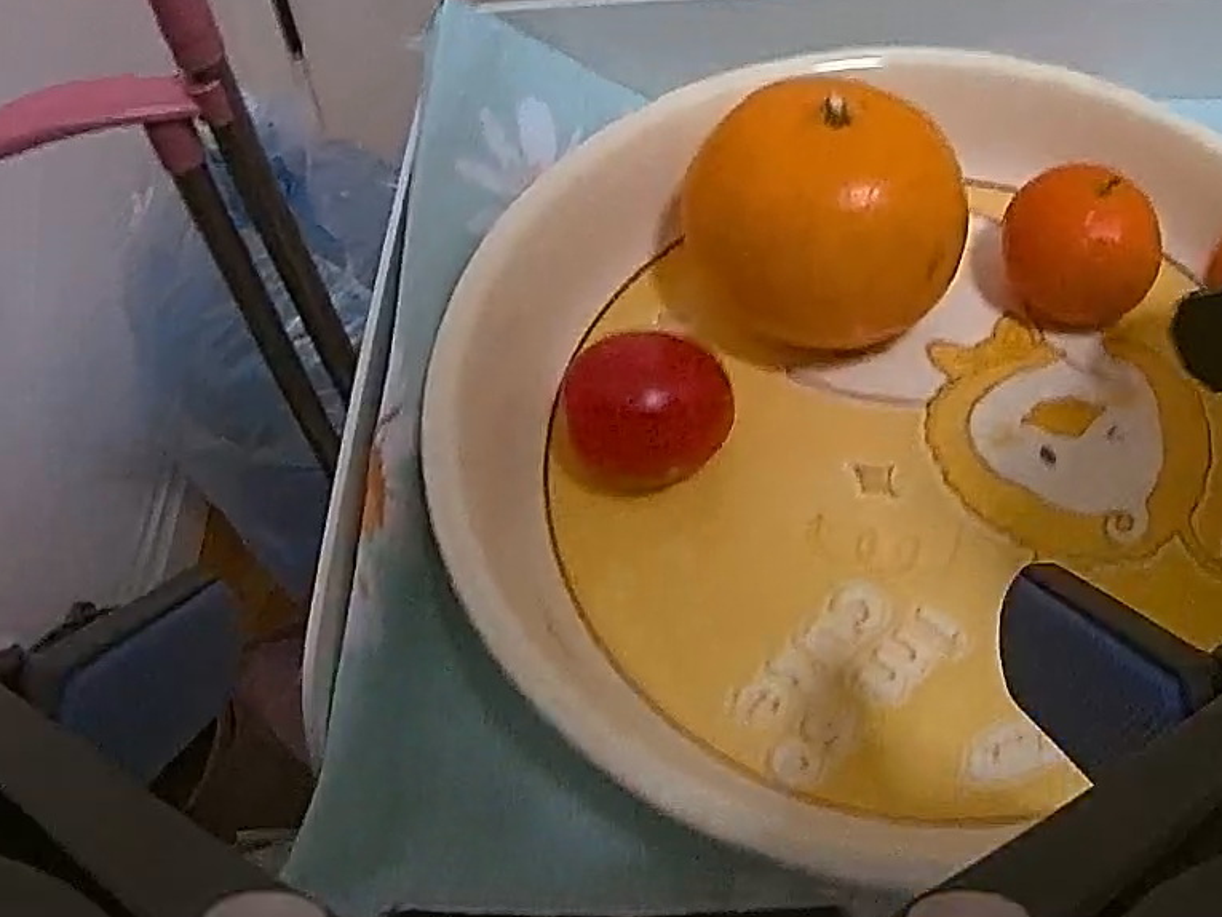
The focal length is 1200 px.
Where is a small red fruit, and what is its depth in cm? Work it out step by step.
Pixel: (646, 403)
Opposite edges: (561, 410), (733, 410)
Apparent size = 733 - 561 = 172 px
True size ≈ 3.4 cm
Distance = focal length * true size / apparent size = 1200 * 3.4 / 172 = 23.7 cm
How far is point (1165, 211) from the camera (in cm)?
26.4
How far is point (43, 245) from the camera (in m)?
0.898
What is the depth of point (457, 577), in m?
0.195
